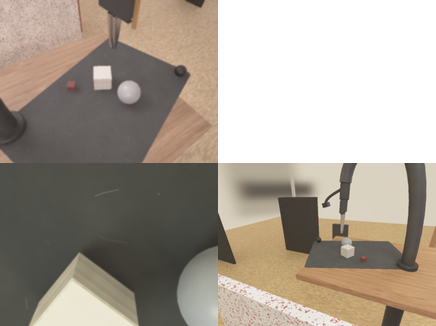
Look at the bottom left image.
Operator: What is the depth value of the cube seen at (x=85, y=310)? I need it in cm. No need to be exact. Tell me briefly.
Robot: Looking through the camera, the cube seen at (x=85, y=310) is about 23cm away.
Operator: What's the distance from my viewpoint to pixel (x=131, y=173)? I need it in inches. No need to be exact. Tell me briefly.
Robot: The depth of pixel (x=131, y=173) is 10in.
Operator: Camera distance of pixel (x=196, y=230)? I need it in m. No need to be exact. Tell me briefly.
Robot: The estimated depth of pixel (x=196, y=230) from the camera is 0.27m.
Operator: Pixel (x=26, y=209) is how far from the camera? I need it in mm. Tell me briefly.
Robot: The range from the camera to pixel (x=26, y=209) is 262mm.
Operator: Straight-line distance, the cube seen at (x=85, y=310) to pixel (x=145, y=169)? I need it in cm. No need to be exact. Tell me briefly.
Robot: The actual distance between the cube seen at (x=85, y=310) and pixel (x=145, y=169) is close to 11cm.
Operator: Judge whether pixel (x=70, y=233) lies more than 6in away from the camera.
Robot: yes
